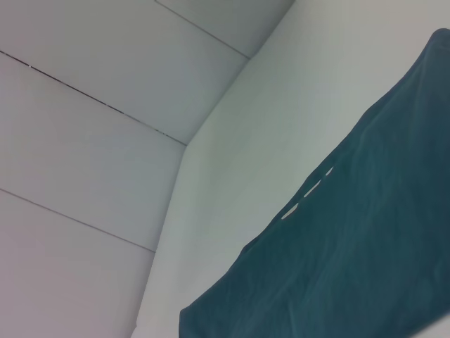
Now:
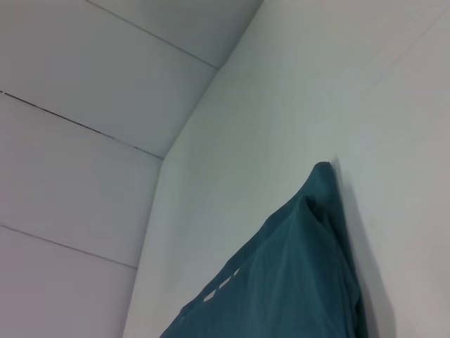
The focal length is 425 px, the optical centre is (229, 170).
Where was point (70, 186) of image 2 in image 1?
[93, 164]
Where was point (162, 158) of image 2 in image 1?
[185, 144]
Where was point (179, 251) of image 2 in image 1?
[198, 238]
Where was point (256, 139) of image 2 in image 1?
[287, 133]
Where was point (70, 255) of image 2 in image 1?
[89, 233]
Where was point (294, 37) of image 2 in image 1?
[334, 32]
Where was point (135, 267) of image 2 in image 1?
[153, 251]
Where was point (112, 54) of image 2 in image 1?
[144, 36]
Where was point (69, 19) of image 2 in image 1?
out of view
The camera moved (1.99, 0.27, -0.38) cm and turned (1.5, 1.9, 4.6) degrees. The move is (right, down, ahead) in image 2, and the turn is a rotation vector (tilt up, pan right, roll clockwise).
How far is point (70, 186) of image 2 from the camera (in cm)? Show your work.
In image 1: (93, 164)
Lens distortion: small
Without the rotation = (93, 164) rotated by (-1.5, -1.9, -4.6) degrees = (78, 187)
Shift in x = 78 - 70 = 8 px, too small to triangulate
Estimated depth: about 111.1 cm
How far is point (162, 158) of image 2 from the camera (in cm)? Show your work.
In image 1: (185, 144)
Lens distortion: small
Without the rotation = (185, 144) rotated by (-1.5, -1.9, -4.6) degrees = (169, 159)
Shift in x = 169 - 162 = 7 px, too small to triangulate
Estimated depth: about 130.5 cm
